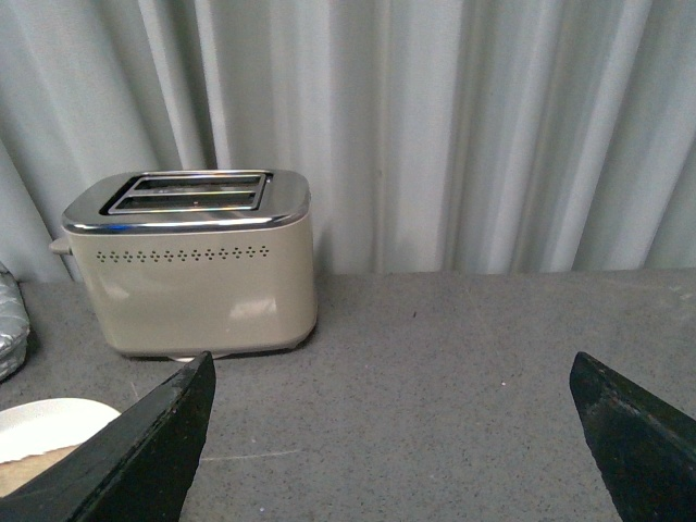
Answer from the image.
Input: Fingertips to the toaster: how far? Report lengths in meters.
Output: 0.369
